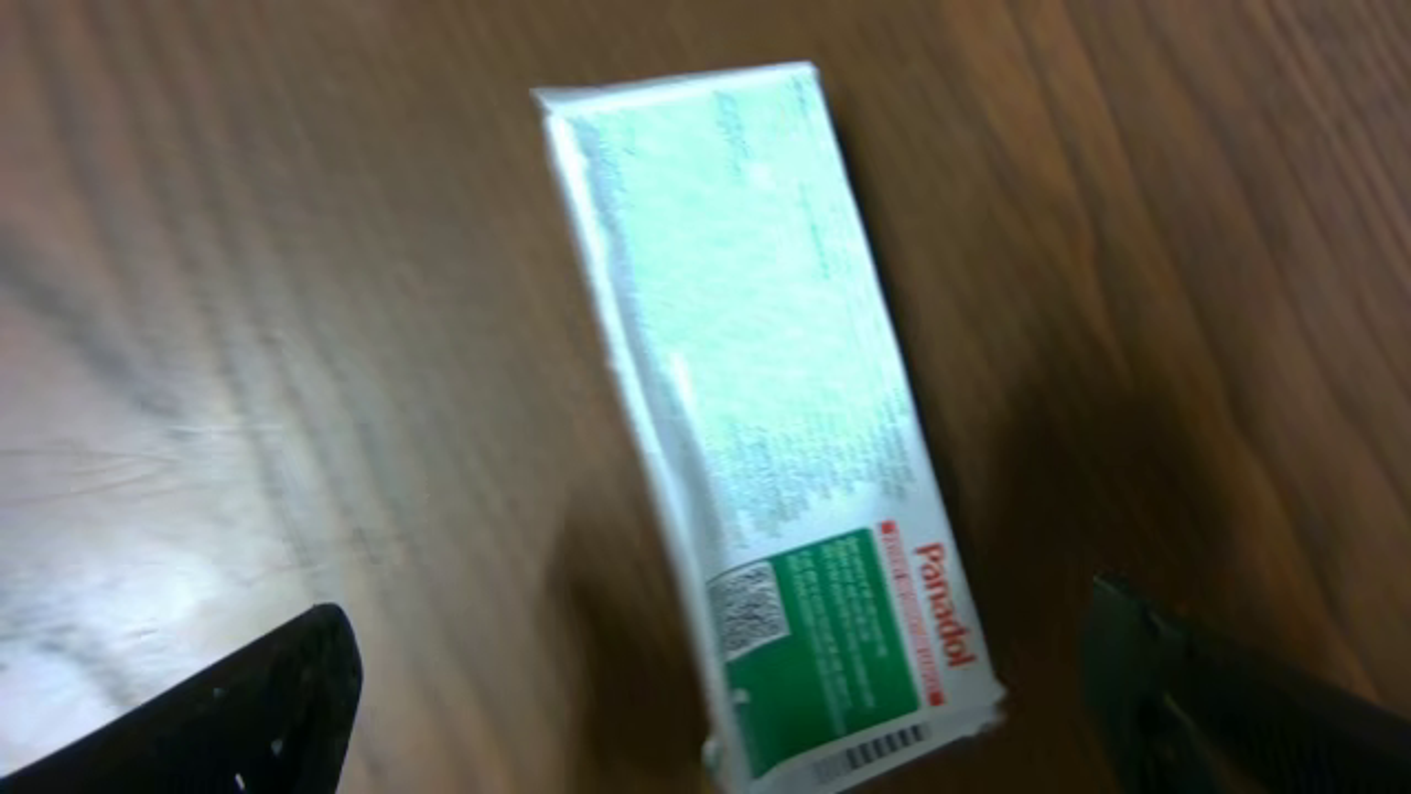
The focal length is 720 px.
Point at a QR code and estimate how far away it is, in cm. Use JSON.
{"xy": [752, 618], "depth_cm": 11.9}
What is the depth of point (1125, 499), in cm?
15.8
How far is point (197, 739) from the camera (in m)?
0.065
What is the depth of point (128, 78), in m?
0.141
